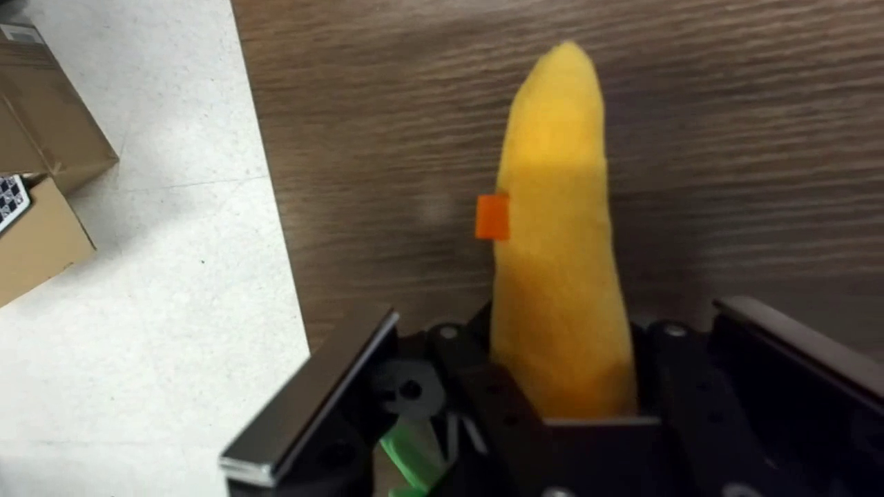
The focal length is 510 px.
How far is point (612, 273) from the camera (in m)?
0.129
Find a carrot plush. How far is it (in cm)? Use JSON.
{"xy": [560, 326], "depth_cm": 12.2}
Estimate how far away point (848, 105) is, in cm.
13.4
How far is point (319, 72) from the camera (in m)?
0.159
